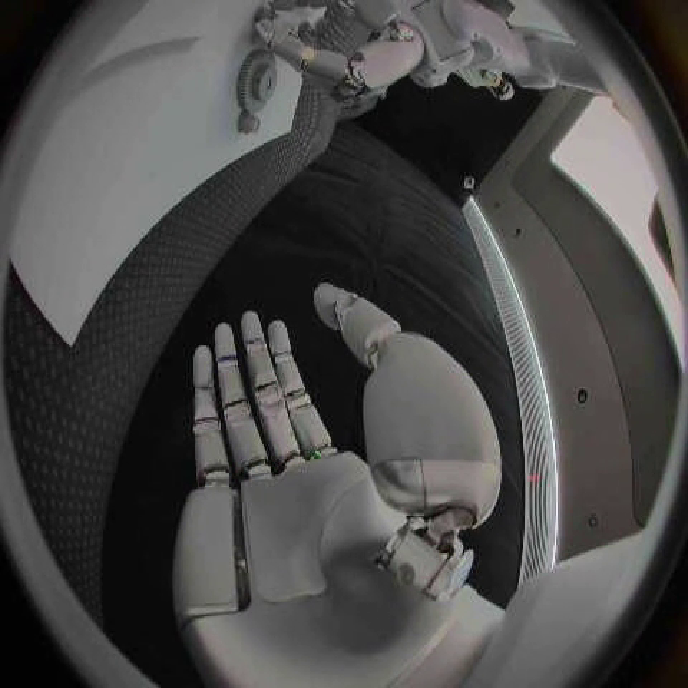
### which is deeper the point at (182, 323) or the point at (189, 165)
point at (182, 323)

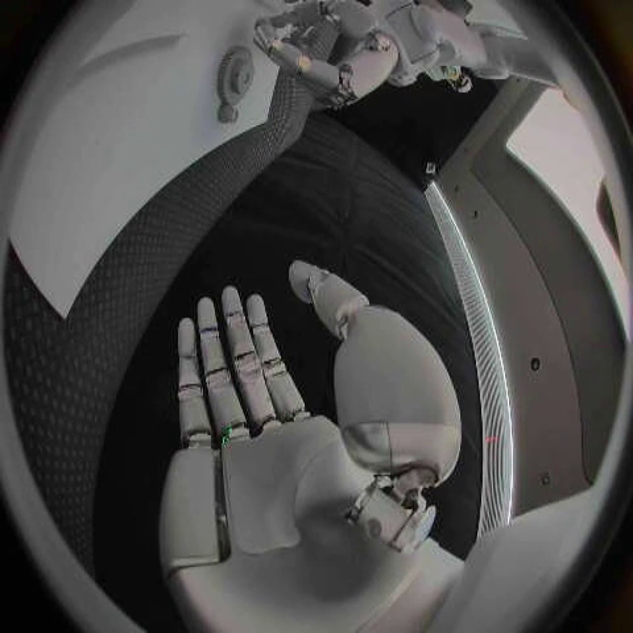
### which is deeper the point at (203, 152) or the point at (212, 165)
point at (212, 165)

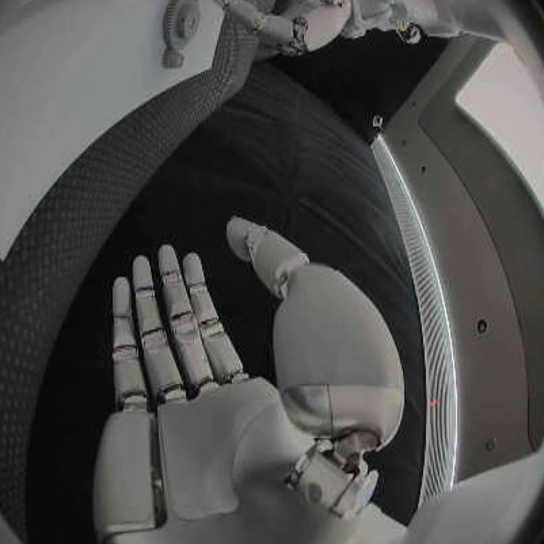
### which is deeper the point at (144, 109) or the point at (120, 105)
point at (144, 109)

